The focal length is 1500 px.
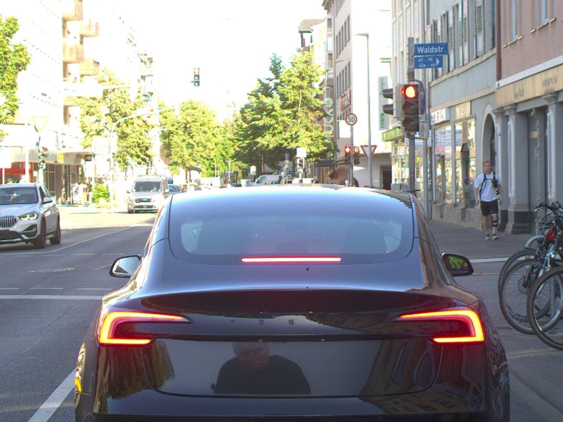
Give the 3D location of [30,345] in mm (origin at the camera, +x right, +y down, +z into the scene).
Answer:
(-2277, 1211, 13599)

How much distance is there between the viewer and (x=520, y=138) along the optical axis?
3892 centimetres

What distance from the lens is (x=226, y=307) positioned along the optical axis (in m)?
5.74

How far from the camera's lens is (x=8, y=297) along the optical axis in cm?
1889

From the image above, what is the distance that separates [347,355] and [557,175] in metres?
30.0

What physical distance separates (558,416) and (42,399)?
3471 millimetres

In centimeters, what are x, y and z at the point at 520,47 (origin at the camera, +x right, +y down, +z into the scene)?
(615, -417, 3841)

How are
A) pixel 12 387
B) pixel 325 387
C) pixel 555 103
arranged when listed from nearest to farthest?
1. pixel 325 387
2. pixel 12 387
3. pixel 555 103

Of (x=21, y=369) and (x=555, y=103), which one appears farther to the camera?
(x=555, y=103)

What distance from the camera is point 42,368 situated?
12.0m

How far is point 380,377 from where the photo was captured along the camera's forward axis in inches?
227

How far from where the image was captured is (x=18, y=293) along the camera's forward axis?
64.4 ft

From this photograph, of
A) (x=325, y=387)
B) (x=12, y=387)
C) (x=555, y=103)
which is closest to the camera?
(x=325, y=387)

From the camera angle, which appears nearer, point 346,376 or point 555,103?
point 346,376

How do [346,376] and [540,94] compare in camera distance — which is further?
[540,94]

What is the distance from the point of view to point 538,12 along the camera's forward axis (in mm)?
35976

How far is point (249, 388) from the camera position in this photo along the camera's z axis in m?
5.71

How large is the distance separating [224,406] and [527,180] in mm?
32232

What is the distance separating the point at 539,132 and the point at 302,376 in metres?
32.2

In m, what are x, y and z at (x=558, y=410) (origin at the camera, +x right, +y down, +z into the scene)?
(1.81, 1.30, 9.80)

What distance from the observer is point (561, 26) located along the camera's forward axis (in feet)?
108

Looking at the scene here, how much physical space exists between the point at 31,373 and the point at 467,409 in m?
6.61

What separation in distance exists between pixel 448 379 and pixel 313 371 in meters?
0.55
